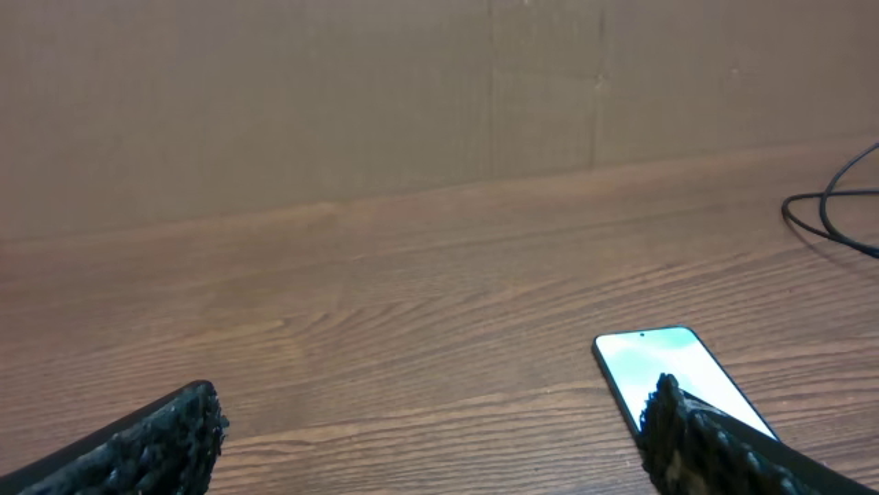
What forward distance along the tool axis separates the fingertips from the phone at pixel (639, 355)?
0.179 meters
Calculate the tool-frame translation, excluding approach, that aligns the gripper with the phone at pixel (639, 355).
0.141 meters to the right, 0.134 meters down
